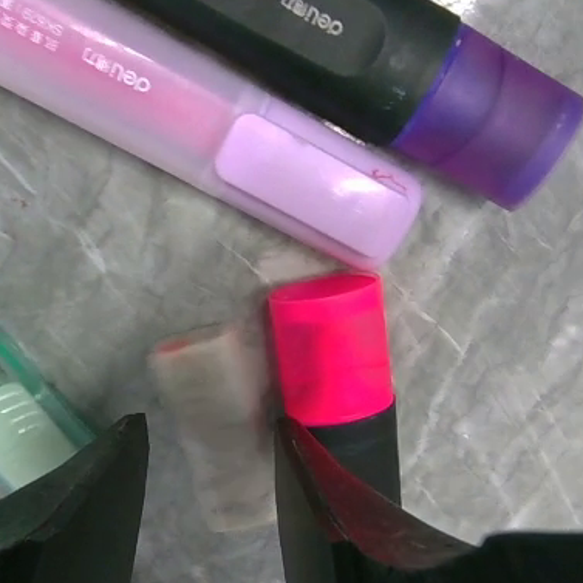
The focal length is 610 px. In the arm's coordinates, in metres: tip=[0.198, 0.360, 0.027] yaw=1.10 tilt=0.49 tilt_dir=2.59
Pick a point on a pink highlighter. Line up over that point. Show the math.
Pink highlighter: pixel (67, 48)
Going straight down, the gripper lands at: (206, 416)
Offset right in the picture ≈ -0.025 m
Offset up in the picture ≈ 0.085 m
Picture right, in the arm's axes = (cos(yaw), sin(yaw)) = (cos(1.10), sin(1.10)) = (0.454, 0.891)
Picture up, in the arm's axes = (-sin(yaw), cos(yaw)) = (-0.891, 0.454)
Move = offset right * picture right + offset up * picture up = -0.025 * (0.454, 0.891) + 0.085 * (-0.891, 0.454) = (-0.087, 0.016) m
New position = tip + move = (0.198, 0.360) + (-0.087, 0.016) = (0.111, 0.376) m
Distance to move = sqrt((-0.087)^2 + 0.016^2) = 0.088 m
Lined up to begin with (within 0.02 m)? 0.088 >= 0.02, so no
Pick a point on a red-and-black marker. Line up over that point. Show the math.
Red-and-black marker: pixel (328, 319)
Going straight down, the gripper lands at: (206, 416)
Offset right in the picture ≈ 0.028 m
Offset up in the picture ≈ 0.030 m
Picture right, in the arm's axes = (cos(yaw), sin(yaw)) = (cos(1.10), sin(1.10)) = (0.454, 0.891)
Picture up, in the arm's axes = (-sin(yaw), cos(yaw)) = (-0.891, 0.454)
Move = offset right * picture right + offset up * picture up = 0.028 * (0.454, 0.891) + 0.030 * (-0.891, 0.454) = (-0.014, 0.039) m
New position = tip + move = (0.198, 0.360) + (-0.014, 0.039) = (0.184, 0.399) m
Distance to move = sqrt((-0.014)^2 + 0.039^2) = 0.041 m
Lined up to begin with (within 0.02 m)? 0.041 >= 0.02, so no
